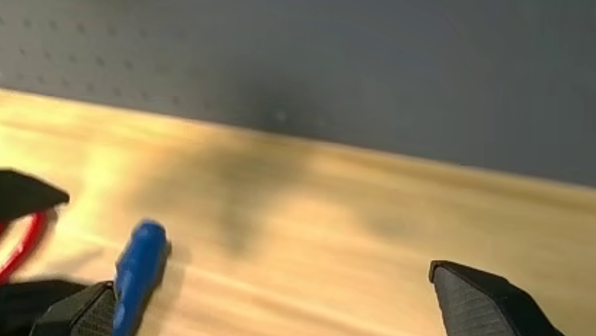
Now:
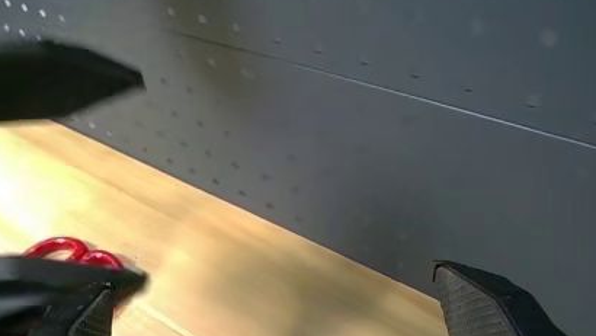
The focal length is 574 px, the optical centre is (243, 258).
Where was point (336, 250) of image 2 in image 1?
[255, 129]
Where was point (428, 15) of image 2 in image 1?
out of view
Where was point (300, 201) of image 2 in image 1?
[205, 85]
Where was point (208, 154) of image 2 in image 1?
[102, 63]
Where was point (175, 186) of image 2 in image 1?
[80, 110]
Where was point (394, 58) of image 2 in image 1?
out of view
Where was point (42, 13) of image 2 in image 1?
out of view
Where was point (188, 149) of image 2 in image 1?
[80, 63]
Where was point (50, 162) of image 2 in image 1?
out of view
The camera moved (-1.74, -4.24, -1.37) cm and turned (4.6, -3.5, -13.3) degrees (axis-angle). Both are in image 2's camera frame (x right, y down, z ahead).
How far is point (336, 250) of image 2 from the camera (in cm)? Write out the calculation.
In image 1: (255, 129)
Lens distortion: small
With the camera's turn undone = (255, 129) rotated by (-4.6, 3.5, 13.3) degrees = (313, 186)
Parallax in y = 186 − 250 = -64 px
Pixels from centre = 186 − 258 = -72 px
Depth = (focal length × move down − pixels from centre × move ahead) ÷ parallax = (574 × (-4.24) − (-72) × (-1.37)) ÷ (-64) = (-2433.76 − 98.64) ÷ (-64) = -2532.4 ÷ (-64) = 39.6 cm
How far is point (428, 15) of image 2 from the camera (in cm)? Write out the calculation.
In image 1: out of view, so can't triangulate
Depth by eye ≈ 24.5 cm
